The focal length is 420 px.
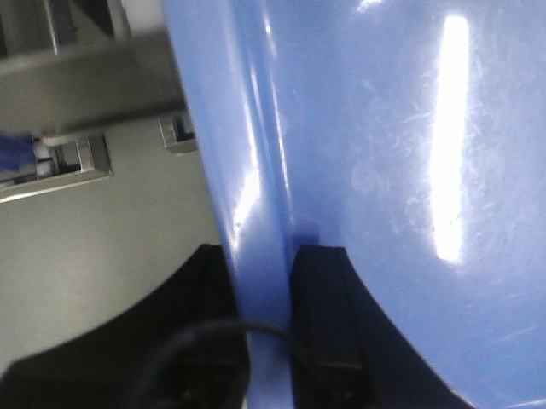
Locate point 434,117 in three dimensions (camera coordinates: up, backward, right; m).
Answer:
(0.020, -0.123, 0.049)

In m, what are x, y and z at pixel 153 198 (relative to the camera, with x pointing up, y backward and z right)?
(-0.030, -0.975, -0.255)

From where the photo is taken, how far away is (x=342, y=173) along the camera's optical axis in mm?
128

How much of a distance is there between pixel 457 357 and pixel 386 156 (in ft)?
0.271

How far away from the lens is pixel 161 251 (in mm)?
999

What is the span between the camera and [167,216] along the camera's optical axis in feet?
3.223

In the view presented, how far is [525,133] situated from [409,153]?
0.046 meters

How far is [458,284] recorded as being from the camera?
0.146 m

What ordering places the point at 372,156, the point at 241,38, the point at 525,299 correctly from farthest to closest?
the point at 525,299 → the point at 372,156 → the point at 241,38

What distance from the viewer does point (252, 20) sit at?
13.5cm

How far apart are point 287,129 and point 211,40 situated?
0.179 feet

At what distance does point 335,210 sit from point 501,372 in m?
0.092

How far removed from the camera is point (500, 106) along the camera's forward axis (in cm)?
13.3

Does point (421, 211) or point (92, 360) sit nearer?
point (92, 360)

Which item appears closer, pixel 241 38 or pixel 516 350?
pixel 241 38

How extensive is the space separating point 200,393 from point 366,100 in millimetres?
86

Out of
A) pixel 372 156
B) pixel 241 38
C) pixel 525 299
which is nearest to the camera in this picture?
pixel 241 38

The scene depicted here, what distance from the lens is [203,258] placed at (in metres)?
0.100

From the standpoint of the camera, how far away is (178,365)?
0.068 m

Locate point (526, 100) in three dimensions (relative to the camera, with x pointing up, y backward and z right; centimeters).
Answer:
(2.8, -13.6, 8.4)

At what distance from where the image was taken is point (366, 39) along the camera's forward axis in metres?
0.125

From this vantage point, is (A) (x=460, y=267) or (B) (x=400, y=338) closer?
(B) (x=400, y=338)
